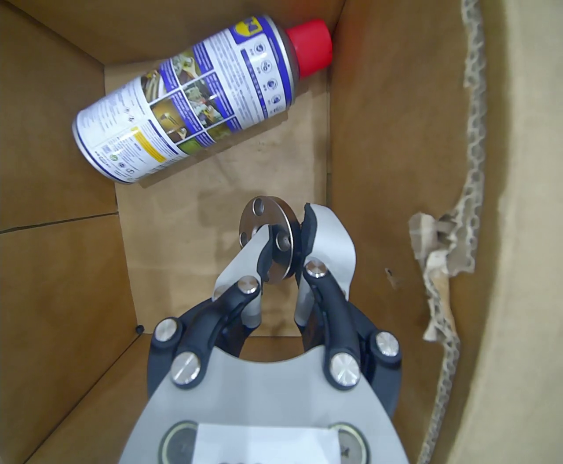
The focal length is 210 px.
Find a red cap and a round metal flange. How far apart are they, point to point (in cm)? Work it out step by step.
Red cap: pixel (310, 45), depth ~ 14.3 cm
Round metal flange: pixel (268, 219), depth ~ 13.1 cm
Difference in the image plane ~ 13.1 cm
Depth difference = 14.3 - 13.1 = 1.2 cm
Total distance = sqrt(difference in the image plane**2 + depth difference**2) = sqrt(13.1**2 + 1.2**2) = 13.2 cm
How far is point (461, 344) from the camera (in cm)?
6.4
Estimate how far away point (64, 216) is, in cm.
15.9
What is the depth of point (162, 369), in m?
0.065
